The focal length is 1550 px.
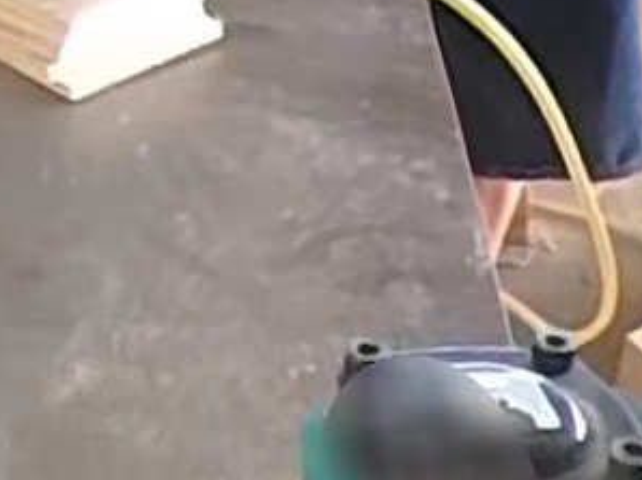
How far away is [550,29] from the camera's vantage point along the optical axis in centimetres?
153.9

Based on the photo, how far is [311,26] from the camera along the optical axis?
1019 mm

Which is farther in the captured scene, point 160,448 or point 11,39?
point 11,39

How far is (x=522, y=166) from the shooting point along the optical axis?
1.598m

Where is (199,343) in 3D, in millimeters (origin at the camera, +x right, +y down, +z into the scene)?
(-57, 49, 729)

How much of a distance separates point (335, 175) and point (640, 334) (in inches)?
39.04

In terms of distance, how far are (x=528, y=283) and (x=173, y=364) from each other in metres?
1.441

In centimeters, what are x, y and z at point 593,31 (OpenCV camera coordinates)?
(27.3, -20.9, 155.2)

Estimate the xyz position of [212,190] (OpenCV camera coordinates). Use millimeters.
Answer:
(-59, -27, 849)

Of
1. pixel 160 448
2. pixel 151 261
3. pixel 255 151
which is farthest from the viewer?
pixel 255 151

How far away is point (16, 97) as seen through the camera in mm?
957

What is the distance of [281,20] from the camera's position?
102.5 centimetres

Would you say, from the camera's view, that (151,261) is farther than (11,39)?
No

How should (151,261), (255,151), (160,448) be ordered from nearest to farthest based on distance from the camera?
(160,448), (151,261), (255,151)

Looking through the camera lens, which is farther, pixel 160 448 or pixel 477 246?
pixel 477 246

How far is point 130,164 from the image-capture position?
2.863 ft

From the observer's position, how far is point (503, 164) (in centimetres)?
158.7

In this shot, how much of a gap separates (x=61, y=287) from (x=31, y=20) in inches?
8.80

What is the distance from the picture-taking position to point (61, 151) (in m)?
0.888

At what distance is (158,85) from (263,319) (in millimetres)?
226

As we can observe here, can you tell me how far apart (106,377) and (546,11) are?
0.927 meters

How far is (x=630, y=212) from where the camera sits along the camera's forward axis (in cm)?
226.0

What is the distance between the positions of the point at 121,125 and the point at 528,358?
64.2cm
